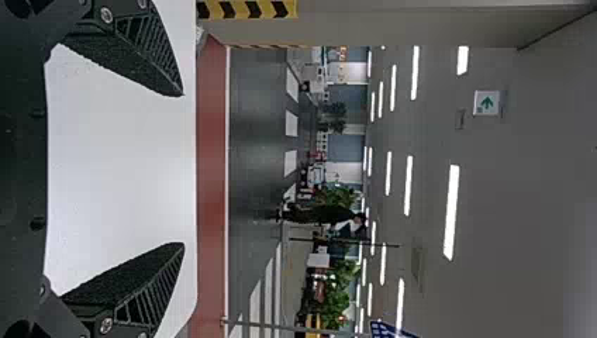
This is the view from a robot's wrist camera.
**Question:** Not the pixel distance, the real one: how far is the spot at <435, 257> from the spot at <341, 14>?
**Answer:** 391.9 centimetres

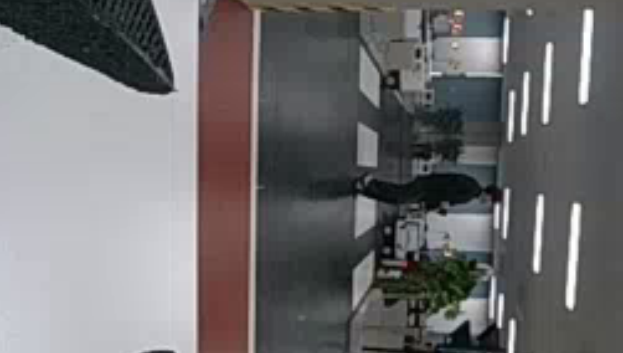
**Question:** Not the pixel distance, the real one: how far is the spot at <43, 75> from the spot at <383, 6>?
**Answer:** 260.4 centimetres

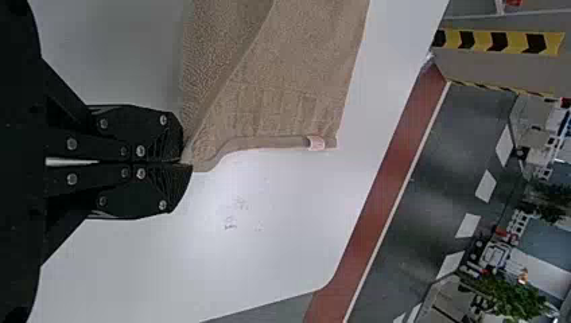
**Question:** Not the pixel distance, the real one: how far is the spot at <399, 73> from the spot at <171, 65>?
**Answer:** 40.0 centimetres

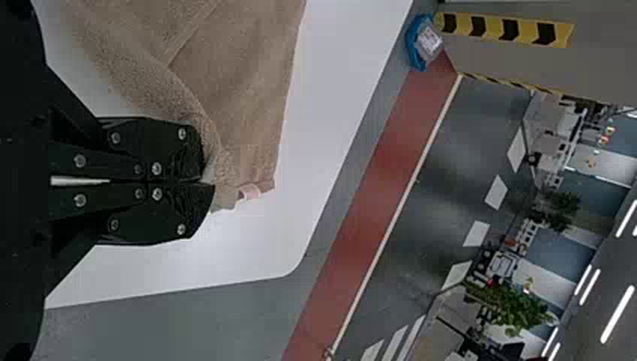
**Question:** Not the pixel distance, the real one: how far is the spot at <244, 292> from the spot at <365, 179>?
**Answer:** 111.7 centimetres

